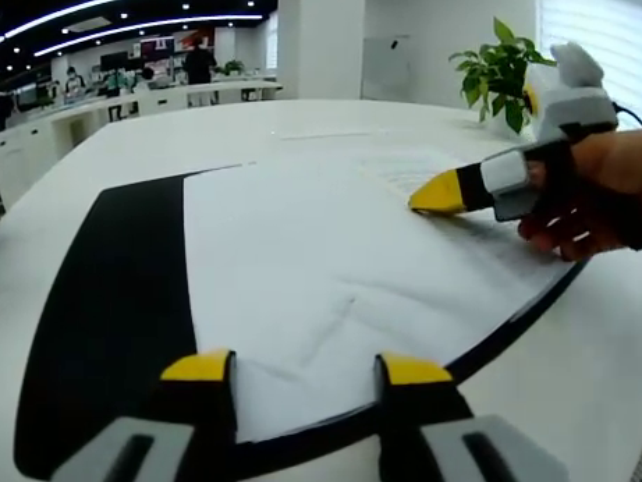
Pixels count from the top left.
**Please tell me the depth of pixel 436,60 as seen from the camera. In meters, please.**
2.525 m.

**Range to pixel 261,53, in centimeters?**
The camera is 596.4 cm from pixel 261,53.

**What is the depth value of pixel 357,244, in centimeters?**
19.9 cm.

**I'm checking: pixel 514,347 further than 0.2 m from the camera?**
No.

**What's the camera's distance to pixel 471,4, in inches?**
It's roughly 74.0 in from the lens.

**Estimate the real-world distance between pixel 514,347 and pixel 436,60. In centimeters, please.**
Approximately 330.4 cm.

